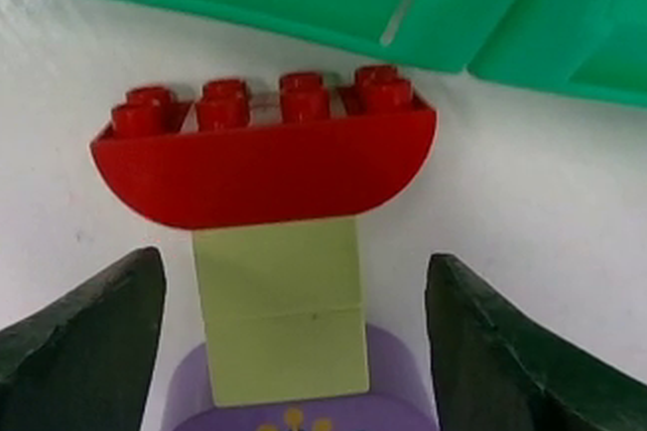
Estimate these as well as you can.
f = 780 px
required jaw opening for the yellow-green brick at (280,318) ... 31 mm.
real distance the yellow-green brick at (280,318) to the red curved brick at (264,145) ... 35 mm.
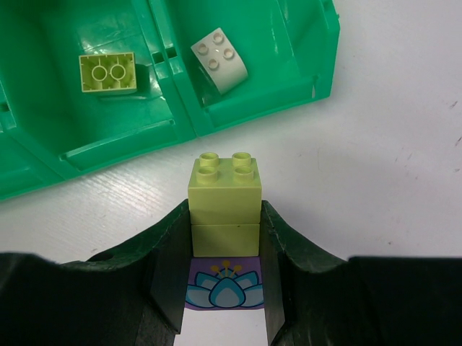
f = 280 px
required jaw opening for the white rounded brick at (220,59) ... 32 mm.
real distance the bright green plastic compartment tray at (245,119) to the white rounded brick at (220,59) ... 59 mm.
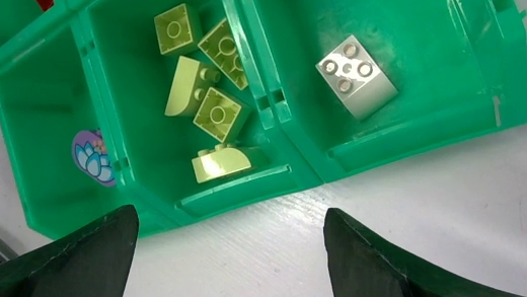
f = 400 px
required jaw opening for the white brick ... 32 mm.
